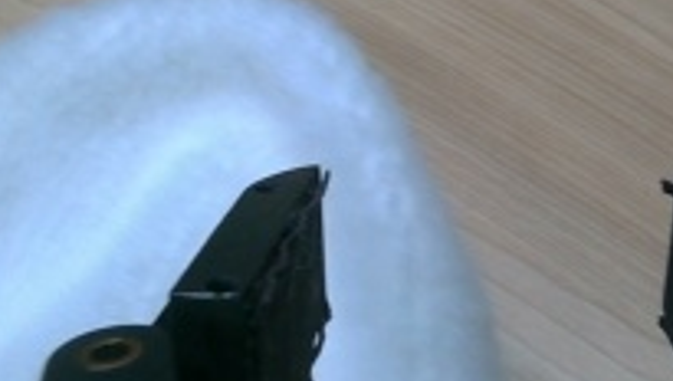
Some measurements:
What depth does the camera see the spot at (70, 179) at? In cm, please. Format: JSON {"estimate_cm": 20.8}
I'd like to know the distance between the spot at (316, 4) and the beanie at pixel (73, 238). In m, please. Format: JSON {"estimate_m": 0.096}
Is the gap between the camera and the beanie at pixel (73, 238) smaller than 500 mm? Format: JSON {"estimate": true}
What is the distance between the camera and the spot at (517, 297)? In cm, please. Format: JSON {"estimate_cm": 18.0}
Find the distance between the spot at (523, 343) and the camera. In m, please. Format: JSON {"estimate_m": 0.175}
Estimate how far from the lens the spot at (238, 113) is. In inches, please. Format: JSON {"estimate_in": 8.0}
